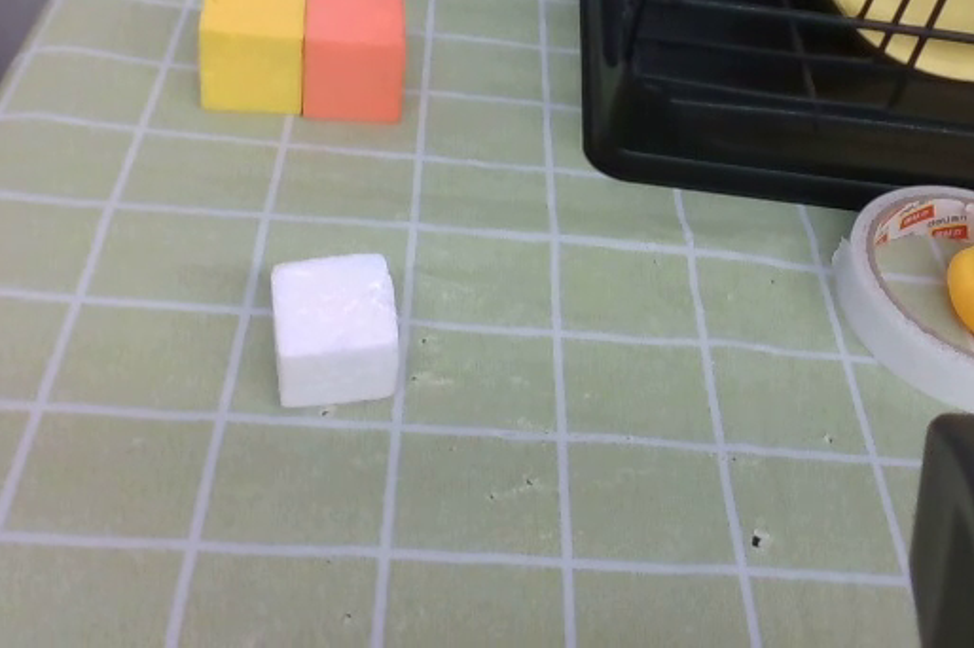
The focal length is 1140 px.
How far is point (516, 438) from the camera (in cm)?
33.9
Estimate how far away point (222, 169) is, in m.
0.404
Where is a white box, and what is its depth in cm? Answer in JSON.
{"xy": [334, 302], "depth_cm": 32.9}
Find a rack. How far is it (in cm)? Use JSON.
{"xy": [730, 80], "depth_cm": 44.4}
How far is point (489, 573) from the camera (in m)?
0.305
